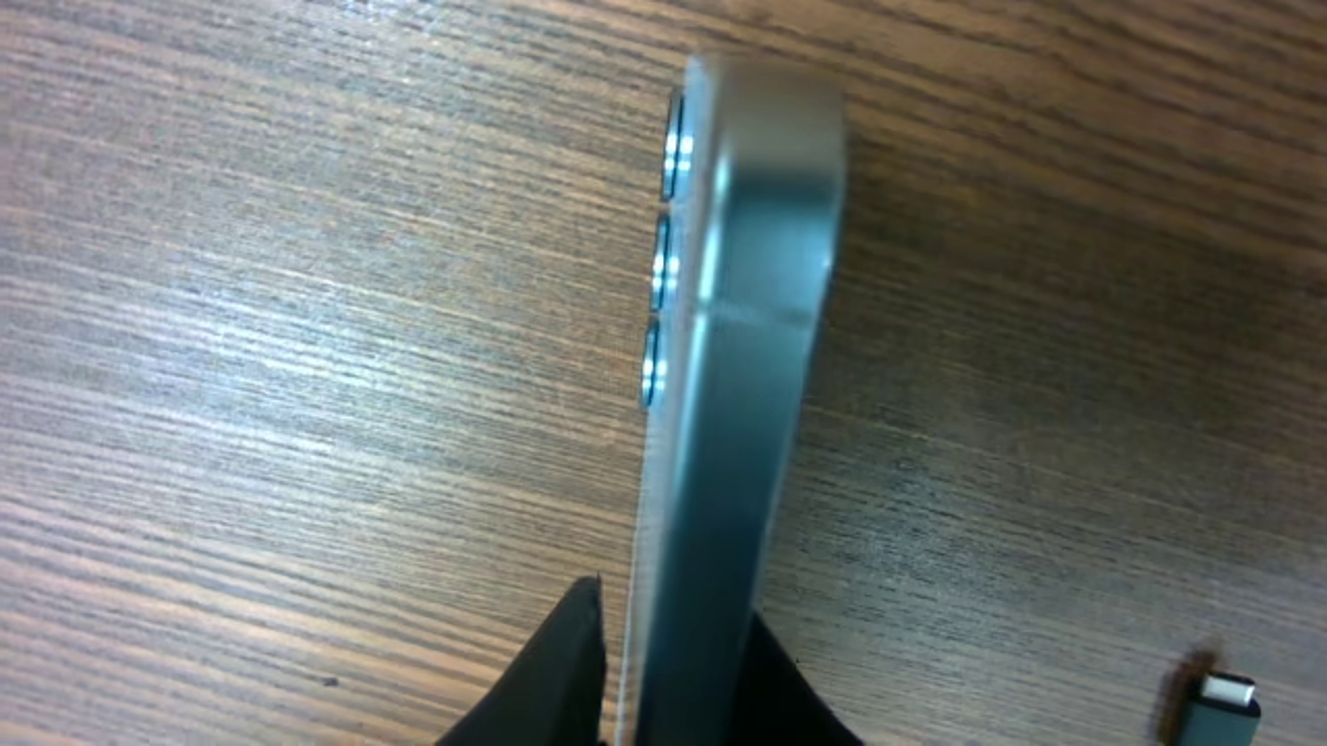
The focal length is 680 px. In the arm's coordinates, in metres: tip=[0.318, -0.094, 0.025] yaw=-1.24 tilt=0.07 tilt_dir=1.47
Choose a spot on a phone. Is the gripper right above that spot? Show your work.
Phone: pixel (726, 374)
Going straight down, the gripper lands at: (672, 472)
Offset right in the image ≈ 0.007 m
Offset up in the image ≈ 0.048 m
Image right, in the arm's axes = (cos(yaw), sin(yaw)) = (cos(-1.24), sin(-1.24)) = (0.325, -0.946)
Image up, in the arm's axes = (-sin(yaw), cos(yaw)) = (0.946, 0.325)
Move = offset right × image right + offset up × image up = 0.007 × (0.325, -0.946) + 0.048 × (0.946, 0.325) = (0.048, 0.009) m
Goal = tip + move = (0.318, -0.094) + (0.048, 0.009) = (0.366, -0.085) m
Length of the move = √(0.048² + 0.009²) = 0.049 m
Lined up (within 0.02 m)? 0.049 ≥ 0.02, so no
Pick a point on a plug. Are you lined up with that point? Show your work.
Plug: pixel (1224, 697)
Going straight down, the gripper lands at: (672, 472)
Offset right in the image ≈ 0.120 m
Offset up in the image ≈ -0.052 m
Image right, in the arm's axes = (cos(yaw), sin(yaw)) = (cos(-1.24), sin(-1.24)) = (0.325, -0.946)
Image up, in the arm's axes = (-sin(yaw), cos(yaw)) = (0.946, 0.325)
Move = offset right × image right + offset up × image up = 0.120 × (0.325, -0.946) + (-0.052) × (0.946, 0.325) = (-0.010, -0.130) m
Goal = tip + move = (0.318, -0.094) + (-0.010, -0.130) = (0.308, -0.224) m
Length of the move = √((-0.010)² + (-0.130)²) = 0.130 m
Lined up (within 0.02 m)? 0.130 ≥ 0.02, so no
